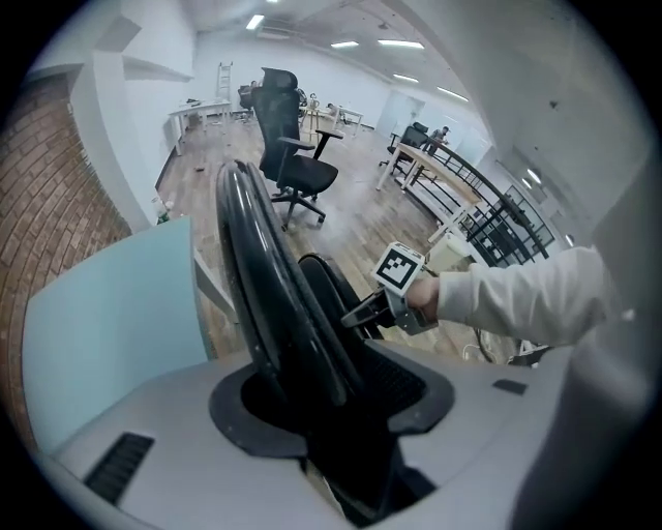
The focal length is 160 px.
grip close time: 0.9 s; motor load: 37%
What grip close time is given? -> 0.9 s
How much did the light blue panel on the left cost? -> The photo can't show what the panel cost.
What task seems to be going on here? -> Handling a black object with a hand-held gripper
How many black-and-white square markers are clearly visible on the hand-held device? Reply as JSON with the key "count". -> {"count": 1}
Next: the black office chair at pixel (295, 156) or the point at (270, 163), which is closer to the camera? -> The point at (270, 163) is the nearer one.
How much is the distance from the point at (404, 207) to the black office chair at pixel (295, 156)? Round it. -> Estimated: 177 centimetres.
